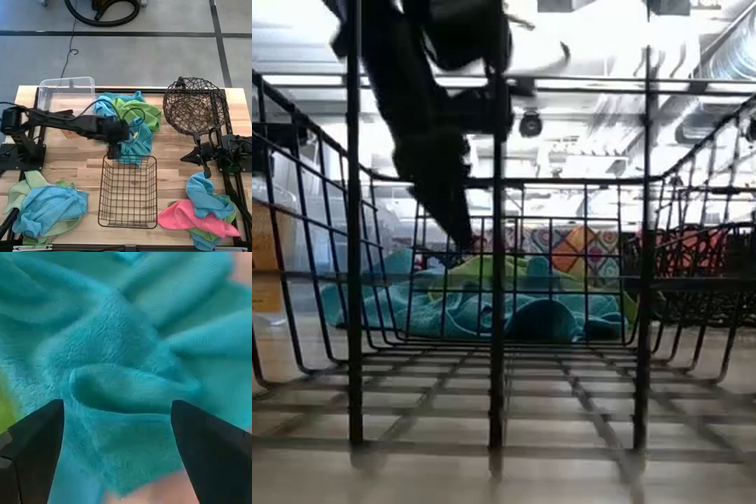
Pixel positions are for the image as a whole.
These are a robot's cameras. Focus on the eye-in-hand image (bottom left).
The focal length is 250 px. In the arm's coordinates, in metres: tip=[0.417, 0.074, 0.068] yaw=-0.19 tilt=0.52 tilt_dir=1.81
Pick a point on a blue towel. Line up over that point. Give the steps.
Blue towel: at (104, 330)
Spot straight below the gripper: (131, 408)
Gap right in the image ≈ -0.016 m
Gap up in the image ≈ 0.050 m
Image right, in the arm's axes = (cos(yaw), sin(yaw)) = (cos(-0.19), sin(-0.19)) = (0.982, -0.189)
Image up, in the arm's axes = (-sin(yaw), cos(yaw)) = (0.189, 0.982)
Move = gap right · image right + gap up · image up = -0.016 · (0.982, -0.189) + 0.050 · (0.189, 0.982) = (-0.006, 0.052) m
New position = tip + move = (0.417, 0.074) + (-0.006, 0.052) = (0.411, 0.126) m
Length of the move = √((-0.006)² + 0.052²) = 0.052 m
Lined up to begin with (within 0.02 m)? 0.052 ≥ 0.02, so no
